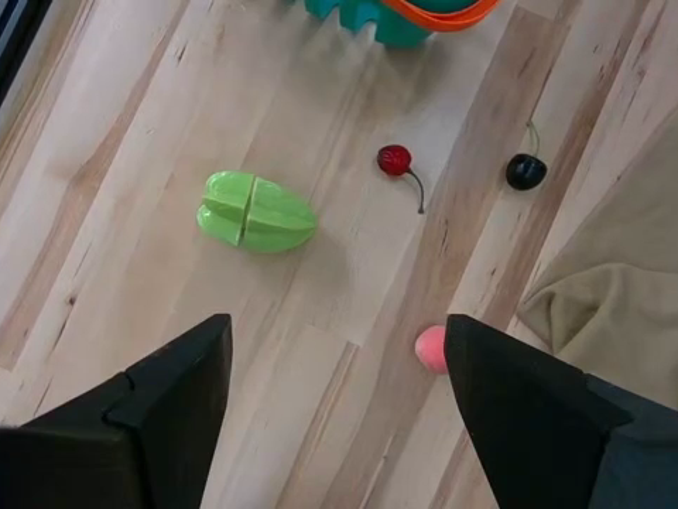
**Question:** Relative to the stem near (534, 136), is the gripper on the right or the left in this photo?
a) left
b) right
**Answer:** a

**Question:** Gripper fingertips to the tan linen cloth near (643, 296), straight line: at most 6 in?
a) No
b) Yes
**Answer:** a

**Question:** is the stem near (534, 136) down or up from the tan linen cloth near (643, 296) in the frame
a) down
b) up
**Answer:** b

